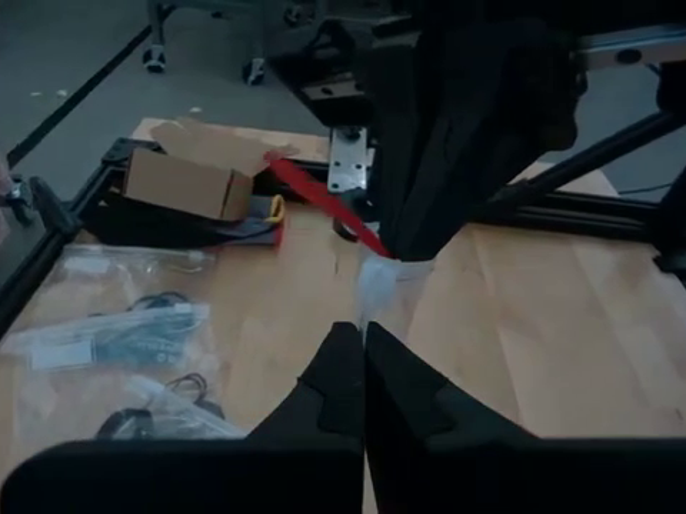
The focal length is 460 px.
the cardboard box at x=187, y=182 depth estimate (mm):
445
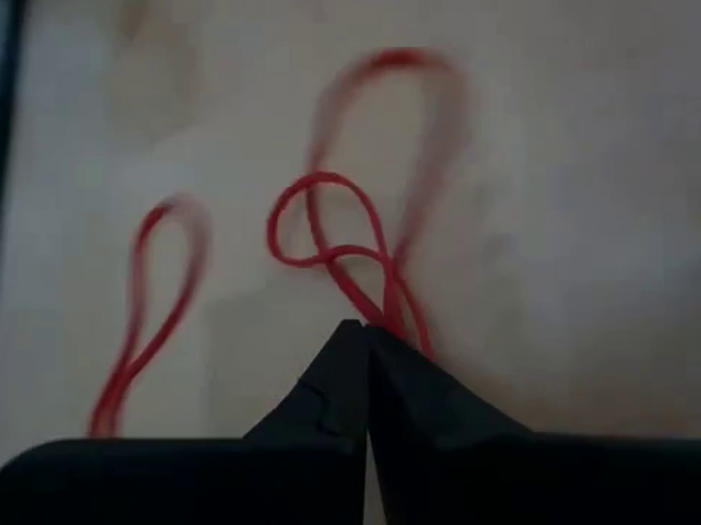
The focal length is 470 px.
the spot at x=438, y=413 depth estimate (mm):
66
